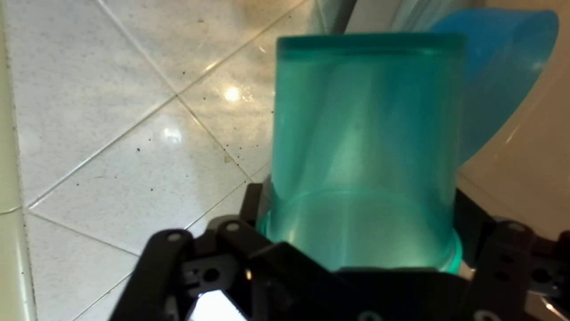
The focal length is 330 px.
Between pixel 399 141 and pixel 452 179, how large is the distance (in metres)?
0.033

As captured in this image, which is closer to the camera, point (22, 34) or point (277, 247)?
point (277, 247)

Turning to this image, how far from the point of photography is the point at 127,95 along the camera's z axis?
0.183 metres

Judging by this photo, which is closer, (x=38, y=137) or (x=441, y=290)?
(x=441, y=290)

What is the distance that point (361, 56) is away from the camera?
0.396 feet

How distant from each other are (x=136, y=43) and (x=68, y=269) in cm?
17.2

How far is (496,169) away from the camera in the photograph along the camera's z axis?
0.398m

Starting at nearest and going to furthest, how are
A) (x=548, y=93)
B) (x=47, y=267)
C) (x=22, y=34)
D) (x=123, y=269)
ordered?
(x=22, y=34) → (x=47, y=267) → (x=123, y=269) → (x=548, y=93)

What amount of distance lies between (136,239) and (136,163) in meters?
0.076

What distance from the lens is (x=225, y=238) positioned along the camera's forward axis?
10.9 centimetres

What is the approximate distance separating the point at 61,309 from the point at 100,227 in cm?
8.5

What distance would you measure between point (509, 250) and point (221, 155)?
0.197 m

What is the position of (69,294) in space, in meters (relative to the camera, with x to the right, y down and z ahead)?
(-0.166, 0.101, 0.249)

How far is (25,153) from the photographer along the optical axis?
0.171 metres

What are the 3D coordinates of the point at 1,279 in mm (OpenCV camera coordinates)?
(-179, 74, 205)

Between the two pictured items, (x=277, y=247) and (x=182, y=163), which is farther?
(x=182, y=163)

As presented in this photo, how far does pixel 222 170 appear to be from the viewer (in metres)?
0.263

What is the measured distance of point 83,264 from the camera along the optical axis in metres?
0.239

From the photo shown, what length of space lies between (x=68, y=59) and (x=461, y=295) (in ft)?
0.611

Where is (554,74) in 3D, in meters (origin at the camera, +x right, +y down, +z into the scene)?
(0.277, -0.090, 0.340)

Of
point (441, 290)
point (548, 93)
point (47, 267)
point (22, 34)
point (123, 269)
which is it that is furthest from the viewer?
point (548, 93)

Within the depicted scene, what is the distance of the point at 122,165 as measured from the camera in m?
0.208

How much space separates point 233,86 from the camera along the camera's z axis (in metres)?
0.220
